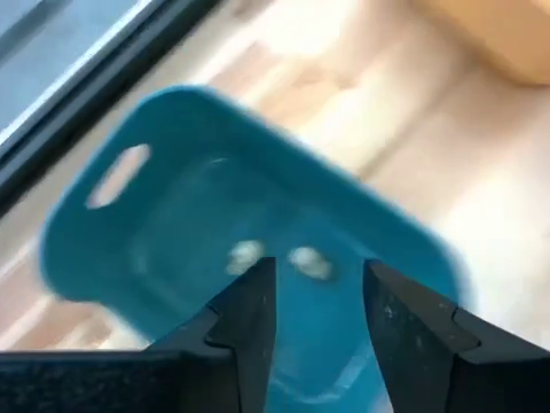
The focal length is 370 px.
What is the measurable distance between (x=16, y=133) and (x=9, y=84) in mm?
1160

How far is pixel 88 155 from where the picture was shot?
8.64 inches

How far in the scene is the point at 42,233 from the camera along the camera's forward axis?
5.81 inches

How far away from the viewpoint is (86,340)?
0.200 metres

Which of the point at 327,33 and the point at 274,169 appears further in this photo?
the point at 327,33

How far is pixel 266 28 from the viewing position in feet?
0.729

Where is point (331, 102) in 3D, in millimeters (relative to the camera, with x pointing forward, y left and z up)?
(208, -32, 58)

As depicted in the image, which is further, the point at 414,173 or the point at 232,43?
the point at 232,43

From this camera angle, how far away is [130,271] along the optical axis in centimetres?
18.9

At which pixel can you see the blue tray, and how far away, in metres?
(175, 182), 0.201 metres

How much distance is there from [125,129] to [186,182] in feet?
0.171

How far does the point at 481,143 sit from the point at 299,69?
0.109 meters

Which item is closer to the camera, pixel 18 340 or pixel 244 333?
pixel 244 333

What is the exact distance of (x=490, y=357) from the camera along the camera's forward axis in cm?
5.4

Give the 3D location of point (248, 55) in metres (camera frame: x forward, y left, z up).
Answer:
(0.220, 0.016, 0.089)

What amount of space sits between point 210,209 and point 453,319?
0.151 m

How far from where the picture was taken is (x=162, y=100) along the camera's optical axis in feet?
0.509

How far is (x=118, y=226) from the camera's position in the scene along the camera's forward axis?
0.181 m
